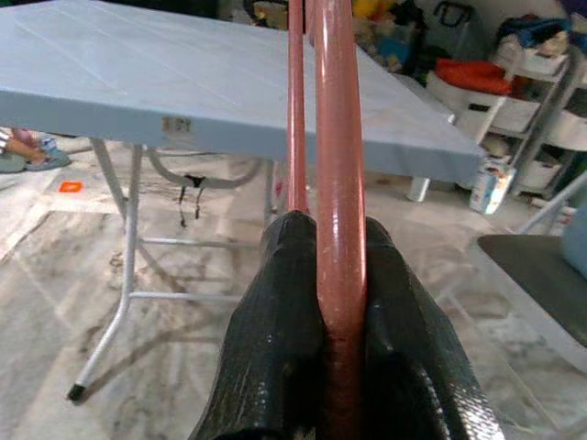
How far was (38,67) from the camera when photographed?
43.8cm

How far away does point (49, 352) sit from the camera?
92.8 centimetres

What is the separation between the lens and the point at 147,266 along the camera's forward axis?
3.973ft

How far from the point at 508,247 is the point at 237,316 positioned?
3.211 feet

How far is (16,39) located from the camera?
52.3cm

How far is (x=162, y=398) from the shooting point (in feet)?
2.893

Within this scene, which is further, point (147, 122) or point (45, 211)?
point (45, 211)

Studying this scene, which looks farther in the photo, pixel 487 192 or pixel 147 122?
pixel 487 192

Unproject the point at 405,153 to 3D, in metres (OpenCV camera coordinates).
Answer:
(0.135, -0.075, 0.451)

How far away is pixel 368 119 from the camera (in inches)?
19.56

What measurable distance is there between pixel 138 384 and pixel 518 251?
0.961 meters

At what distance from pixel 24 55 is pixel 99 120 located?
18.4 cm

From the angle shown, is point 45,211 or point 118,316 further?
point 45,211

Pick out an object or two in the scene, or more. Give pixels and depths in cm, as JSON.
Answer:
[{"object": "pink bar", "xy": [339, 201], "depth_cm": 6.6}]

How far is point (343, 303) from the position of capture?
0.061 meters

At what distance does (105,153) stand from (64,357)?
0.540 meters

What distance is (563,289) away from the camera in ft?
2.601

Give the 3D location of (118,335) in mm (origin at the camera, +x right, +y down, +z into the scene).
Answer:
(-467, 319, 993)
